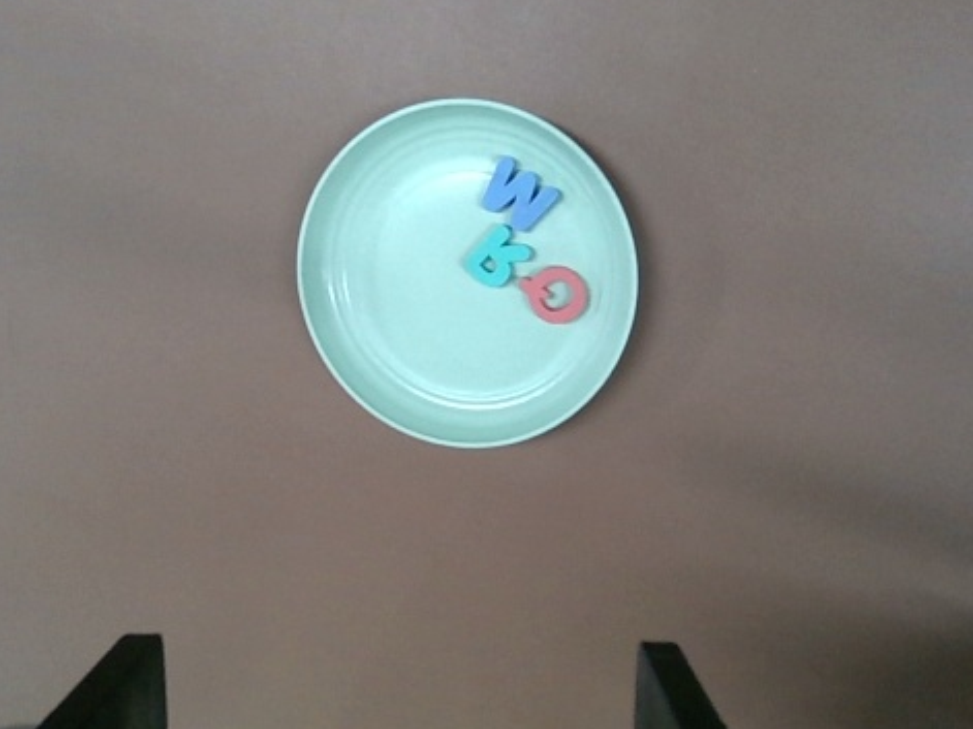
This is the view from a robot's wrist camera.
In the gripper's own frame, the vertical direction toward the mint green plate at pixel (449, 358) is up.
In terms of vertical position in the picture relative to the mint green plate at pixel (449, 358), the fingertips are further down.
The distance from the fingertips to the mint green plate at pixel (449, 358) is 13 in.
